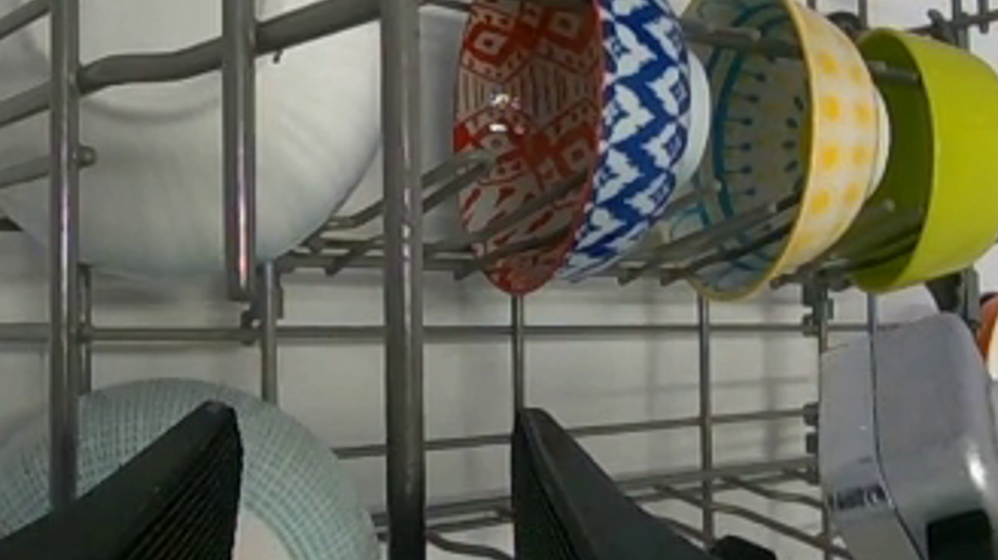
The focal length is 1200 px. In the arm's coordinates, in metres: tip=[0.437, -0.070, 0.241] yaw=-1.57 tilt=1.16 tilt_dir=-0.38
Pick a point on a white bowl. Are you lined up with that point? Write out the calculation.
White bowl: at (165, 7)
Going straight down, the gripper lands at: (371, 429)
Gap right in the image ≈ 0.020 m, after correcting for the viewing angle (in raw pixels, the point is left of the landing spot)
Gap up in the image ≈ 0.089 m
Image right, in the arm's axes = (cos(yaw), sin(yaw)) = (cos(-1.57), sin(-1.57)) = (0.001, -1.000)
Image up, in the arm's axes = (-sin(yaw), cos(yaw)) = (1.000, 0.001)
Move = gap right × image right + gap up × image up = 0.020 × (0.001, -1.000) + 0.089 × (1.000, 0.001) = (0.089, -0.020) m
Goal = tip + move = (0.437, -0.070) + (0.089, -0.020) = (0.526, -0.090) m
Length of the move = √(0.089² + (-0.020)²) = 0.091 m
Lined up (within 0.02 m)? 0.091 ≥ 0.02, so no
